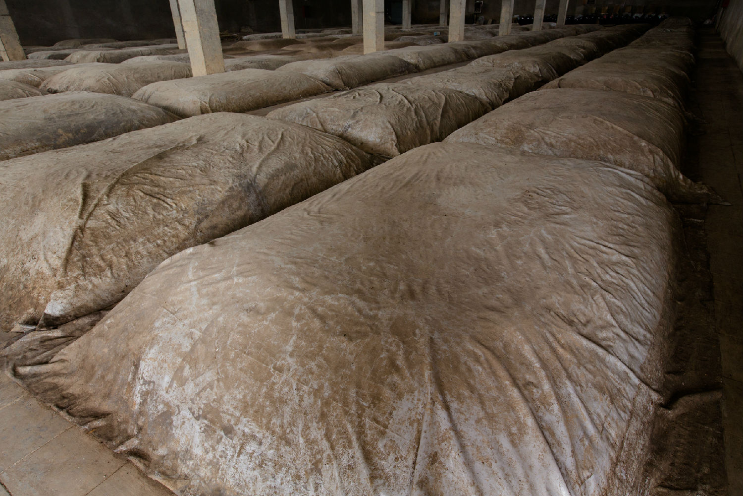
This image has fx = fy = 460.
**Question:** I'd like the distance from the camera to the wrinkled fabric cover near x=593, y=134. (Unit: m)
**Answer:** It's about 4.084 m away.

